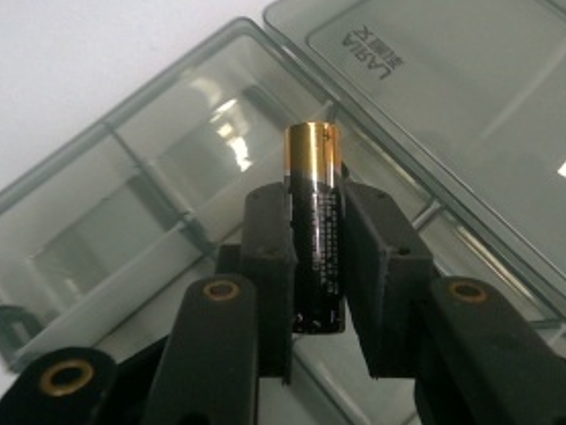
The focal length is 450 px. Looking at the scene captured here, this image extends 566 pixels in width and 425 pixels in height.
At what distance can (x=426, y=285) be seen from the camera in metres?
0.074

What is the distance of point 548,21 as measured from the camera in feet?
0.659

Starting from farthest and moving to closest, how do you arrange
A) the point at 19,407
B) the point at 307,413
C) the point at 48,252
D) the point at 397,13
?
the point at 397,13 → the point at 48,252 → the point at 307,413 → the point at 19,407

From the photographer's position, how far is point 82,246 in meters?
0.180

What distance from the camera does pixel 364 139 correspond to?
0.187 m

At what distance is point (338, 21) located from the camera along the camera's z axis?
0.196m

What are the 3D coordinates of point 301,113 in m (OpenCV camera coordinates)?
(0.008, -0.044, 0.195)

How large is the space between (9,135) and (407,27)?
0.615ft

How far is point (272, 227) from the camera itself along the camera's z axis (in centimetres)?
8.4

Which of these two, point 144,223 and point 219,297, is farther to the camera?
point 144,223

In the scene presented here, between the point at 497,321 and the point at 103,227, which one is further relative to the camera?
the point at 103,227

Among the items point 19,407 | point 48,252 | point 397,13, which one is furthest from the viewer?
point 397,13

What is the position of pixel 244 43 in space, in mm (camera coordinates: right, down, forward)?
(-15, -66, 172)

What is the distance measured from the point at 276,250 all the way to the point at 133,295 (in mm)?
99

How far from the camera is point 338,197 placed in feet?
0.326

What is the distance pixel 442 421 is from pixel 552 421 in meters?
0.020

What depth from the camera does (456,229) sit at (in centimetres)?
17.5

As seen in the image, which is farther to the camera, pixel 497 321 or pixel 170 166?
pixel 170 166

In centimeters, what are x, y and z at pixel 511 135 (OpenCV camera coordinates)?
(9.5, -3.2, 18.6)

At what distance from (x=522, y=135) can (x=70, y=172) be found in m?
0.179

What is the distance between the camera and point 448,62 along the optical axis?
196 millimetres

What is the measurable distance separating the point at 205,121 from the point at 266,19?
0.164ft

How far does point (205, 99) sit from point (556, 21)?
16.3cm
